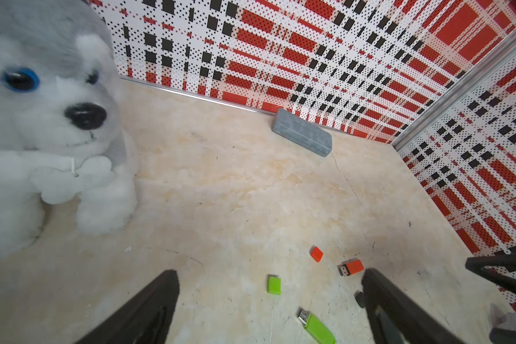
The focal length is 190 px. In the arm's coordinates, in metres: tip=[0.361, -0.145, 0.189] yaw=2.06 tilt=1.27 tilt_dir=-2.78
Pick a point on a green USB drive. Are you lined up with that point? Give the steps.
Green USB drive: pixel (314, 327)
Going straight down, the gripper lands at: (206, 329)
Gap right in the picture ≈ 0.139 m
Gap up in the picture ≈ 0.009 m
Picture right, in the arm's axes = (cos(yaw), sin(yaw)) = (cos(2.06), sin(2.06)) = (-0.470, 0.883)
Picture up, in the arm's axes = (-sin(yaw), cos(yaw)) = (-0.883, -0.470)
Move = gap right * picture right + gap up * picture up = 0.139 * (-0.470, 0.883) + 0.009 * (-0.883, -0.470) = (-0.073, 0.119) m
Target = tip + move = (0.361, -0.145) + (-0.073, 0.119) = (0.288, -0.026) m
Length of the move = sqrt((-0.073)^2 + 0.119^2) = 0.140 m
Lined up (within 0.02 m)? 0.140 >= 0.02, so no
